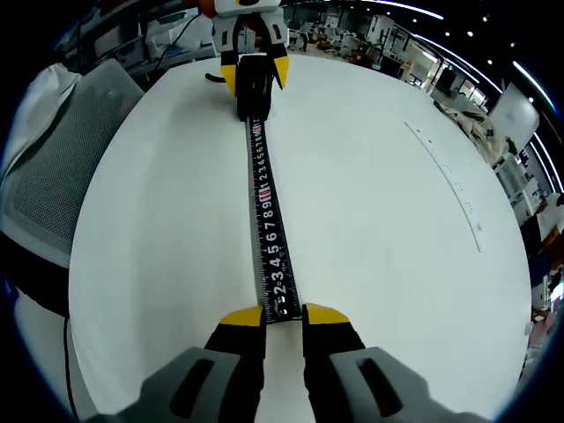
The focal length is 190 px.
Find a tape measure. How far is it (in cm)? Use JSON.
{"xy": [280, 301], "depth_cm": 11.5}
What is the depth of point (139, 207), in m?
0.15
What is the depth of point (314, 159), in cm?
20.1
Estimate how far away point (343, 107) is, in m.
0.28
